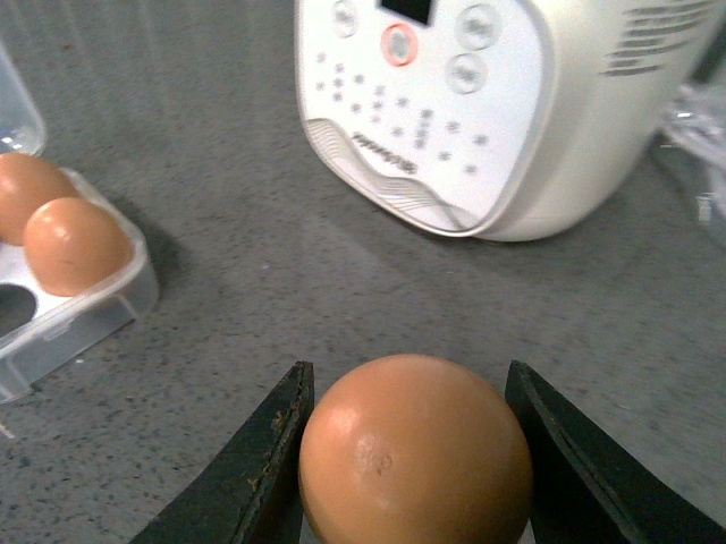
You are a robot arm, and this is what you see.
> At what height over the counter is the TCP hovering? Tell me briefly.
To bring its tips level with the counter, the hand must descend 10.8 centimeters.
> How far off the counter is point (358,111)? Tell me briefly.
Point (358,111) is 7.4 centimeters above the counter.
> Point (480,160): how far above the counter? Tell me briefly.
Point (480,160) is 8.0 centimeters above the counter.
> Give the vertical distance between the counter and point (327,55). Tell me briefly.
Measured up from the counter, point (327,55) is at 9.6 centimeters.
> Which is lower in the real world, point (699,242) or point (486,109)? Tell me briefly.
Of point (699,242) and point (486,109), point (699,242) is lower.
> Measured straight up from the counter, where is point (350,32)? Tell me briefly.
Relative to the counter, the height of point (350,32) is 11.3 centimeters.
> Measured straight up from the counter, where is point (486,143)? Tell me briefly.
Relative to the counter, the height of point (486,143) is 8.9 centimeters.
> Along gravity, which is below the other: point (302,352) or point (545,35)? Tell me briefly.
Of point (302,352) and point (545,35), point (302,352) is lower.
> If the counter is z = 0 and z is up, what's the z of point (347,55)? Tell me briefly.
Relative to the counter, the height of point (347,55) is 10.1 centimeters.
